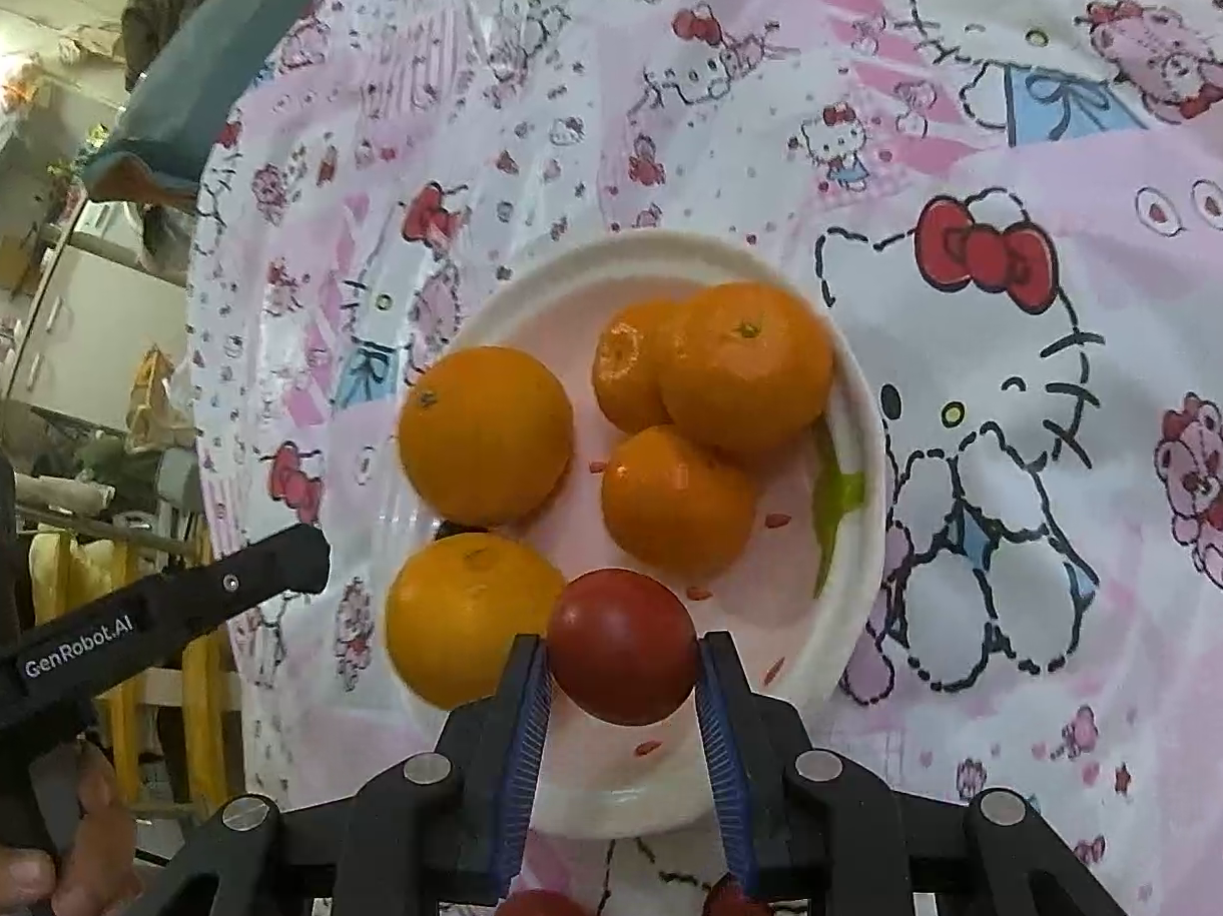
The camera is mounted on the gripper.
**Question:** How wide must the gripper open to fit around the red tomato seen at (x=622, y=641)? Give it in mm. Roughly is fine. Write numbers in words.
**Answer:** twenty-eight millimetres

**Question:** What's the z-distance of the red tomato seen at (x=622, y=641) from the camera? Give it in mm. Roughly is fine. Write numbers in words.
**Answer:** one hundred ten millimetres

